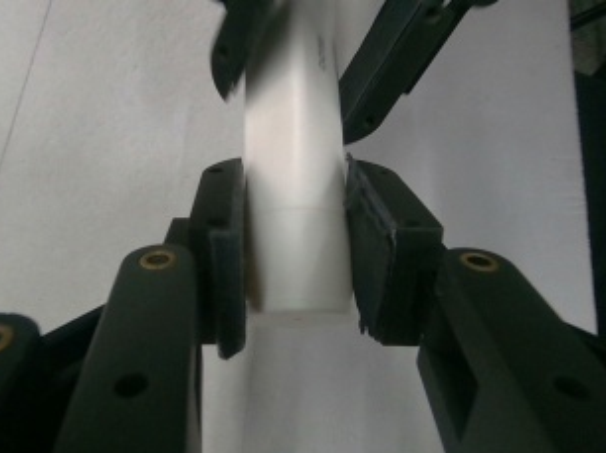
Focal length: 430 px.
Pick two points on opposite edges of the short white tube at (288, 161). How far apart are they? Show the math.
Real size ≈ 2.1 cm
Edge pixels: (244, 164), (343, 159)
Apparent size = √((343 - 244)² + (164 - 159)²) = 99 px
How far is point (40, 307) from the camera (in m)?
0.133
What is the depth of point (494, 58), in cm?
16.5
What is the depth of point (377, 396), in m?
0.131
